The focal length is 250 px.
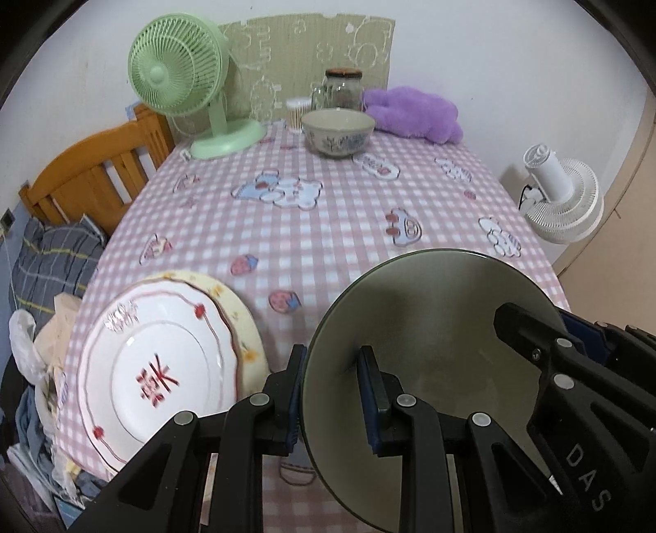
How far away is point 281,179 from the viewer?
14.16 inches

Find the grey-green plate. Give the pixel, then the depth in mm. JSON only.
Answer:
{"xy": [431, 369], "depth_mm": 128}

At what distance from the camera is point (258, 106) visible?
1.555 feet

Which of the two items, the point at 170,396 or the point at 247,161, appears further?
the point at 247,161

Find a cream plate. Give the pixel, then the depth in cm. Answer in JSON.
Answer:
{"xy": [245, 329], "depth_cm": 18.3}

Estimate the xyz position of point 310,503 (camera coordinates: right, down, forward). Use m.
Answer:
(-0.016, 0.171, 0.144)

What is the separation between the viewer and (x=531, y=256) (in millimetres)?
291

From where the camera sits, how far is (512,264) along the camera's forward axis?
0.280 metres

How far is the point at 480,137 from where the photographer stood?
52.7 cm

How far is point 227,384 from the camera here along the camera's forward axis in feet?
0.497

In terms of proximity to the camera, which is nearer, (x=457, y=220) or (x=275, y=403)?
(x=275, y=403)

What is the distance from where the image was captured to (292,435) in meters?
0.070

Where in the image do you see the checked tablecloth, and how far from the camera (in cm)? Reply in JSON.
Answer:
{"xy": [349, 221], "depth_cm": 30.8}

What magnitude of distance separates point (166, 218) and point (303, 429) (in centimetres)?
37.0

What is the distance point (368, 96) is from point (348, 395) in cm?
57.9

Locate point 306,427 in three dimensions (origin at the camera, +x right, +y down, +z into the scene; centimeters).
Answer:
(-0.9, 5.0, 7.9)

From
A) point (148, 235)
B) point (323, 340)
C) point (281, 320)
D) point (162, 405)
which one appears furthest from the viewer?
point (148, 235)

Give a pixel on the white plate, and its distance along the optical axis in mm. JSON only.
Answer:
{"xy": [160, 369], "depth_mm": 175}

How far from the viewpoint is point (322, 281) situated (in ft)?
0.847

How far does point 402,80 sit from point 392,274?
0.585m

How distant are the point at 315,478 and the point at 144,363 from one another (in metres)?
0.177
